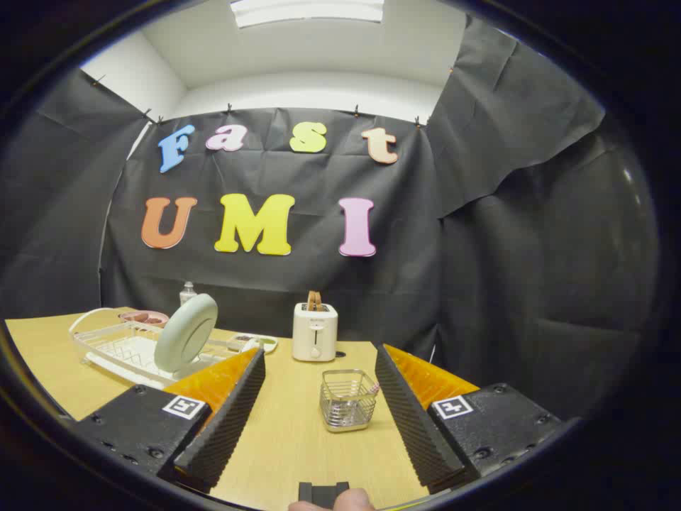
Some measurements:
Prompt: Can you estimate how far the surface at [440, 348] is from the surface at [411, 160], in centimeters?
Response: 108.3 centimeters.

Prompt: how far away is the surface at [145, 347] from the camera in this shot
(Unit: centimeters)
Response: 38.6 centimeters.

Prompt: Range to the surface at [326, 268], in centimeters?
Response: 97.7 centimeters.

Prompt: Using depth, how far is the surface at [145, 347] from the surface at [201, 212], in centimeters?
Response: 74.5 centimeters.

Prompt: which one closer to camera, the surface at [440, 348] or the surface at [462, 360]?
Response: The surface at [462, 360].

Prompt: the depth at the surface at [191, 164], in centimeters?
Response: 92.4 centimeters.

